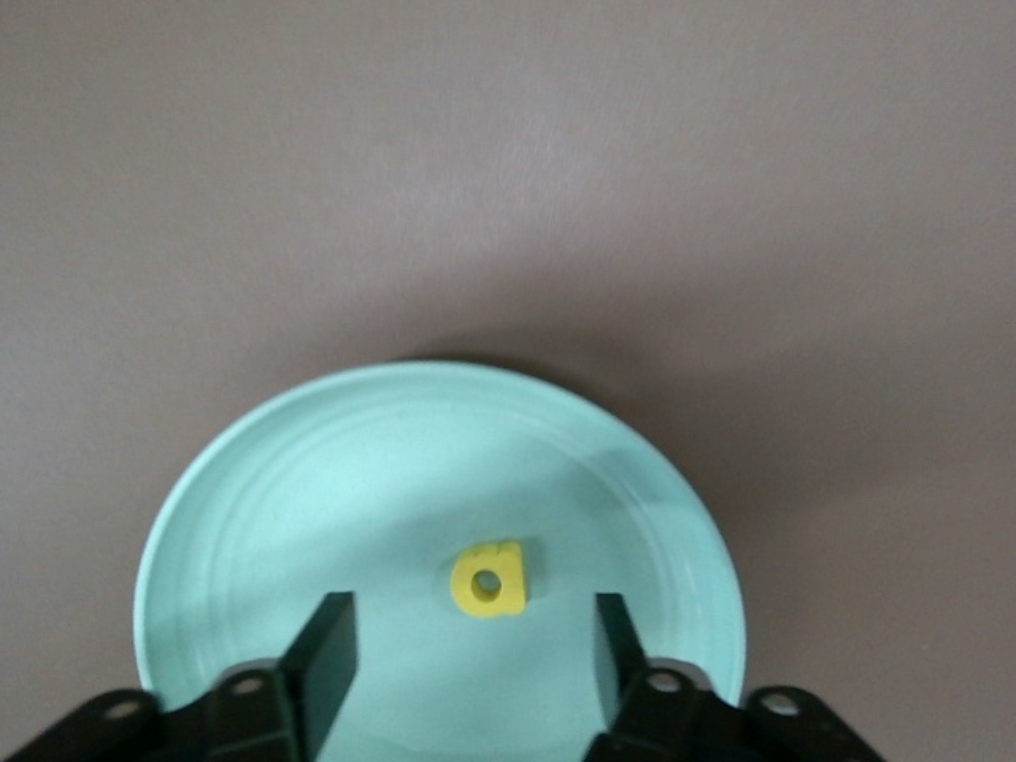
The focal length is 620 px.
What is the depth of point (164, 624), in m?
0.20
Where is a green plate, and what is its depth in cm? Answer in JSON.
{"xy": [357, 483], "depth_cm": 20.8}
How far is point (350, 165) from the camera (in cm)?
19.1
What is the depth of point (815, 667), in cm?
22.5
